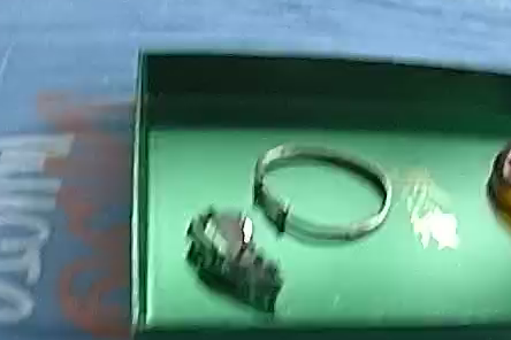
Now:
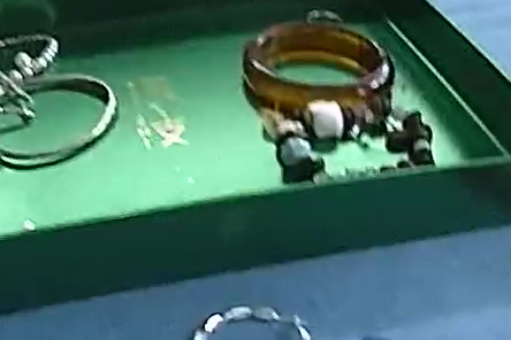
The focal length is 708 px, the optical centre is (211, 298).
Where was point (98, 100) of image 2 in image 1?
[370, 185]
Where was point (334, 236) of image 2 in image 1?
out of view
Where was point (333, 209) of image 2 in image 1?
out of view
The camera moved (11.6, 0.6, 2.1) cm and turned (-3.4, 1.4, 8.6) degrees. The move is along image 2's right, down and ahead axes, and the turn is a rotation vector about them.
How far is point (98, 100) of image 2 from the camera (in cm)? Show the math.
Match in image 1: (370, 185)
Lens distortion: too large to triangulate
Depth by eye ≈ 33.4 cm
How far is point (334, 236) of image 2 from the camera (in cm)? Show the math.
Match in image 1: out of view, so can't triangulate
Depth by eye ≈ 25.0 cm
